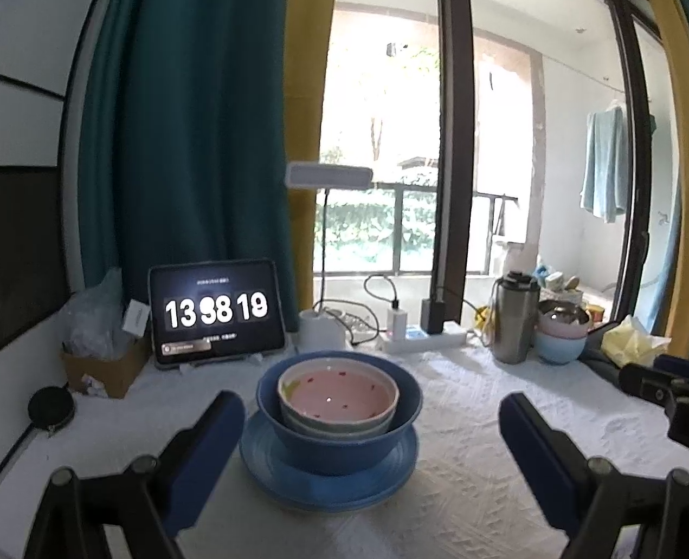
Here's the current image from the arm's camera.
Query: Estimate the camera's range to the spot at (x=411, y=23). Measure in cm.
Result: 178.2 cm
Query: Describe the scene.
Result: Robot grippers reach over a table with a white cloth, where bowls are nested on a blue plate. Behind them are a tablet showing a clock, a lamp, a power strip and a metal flask. Teal and yellow curtains hang beside a bright glass door or window, with a light blue towel hanging beyond it.
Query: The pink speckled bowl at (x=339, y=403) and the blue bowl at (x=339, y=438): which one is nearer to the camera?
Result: the blue bowl
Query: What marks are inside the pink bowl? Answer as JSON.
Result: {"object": "pink bowl", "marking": "small red spots"}
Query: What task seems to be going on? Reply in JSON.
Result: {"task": "stacking or unstacking bowls and a plate"}
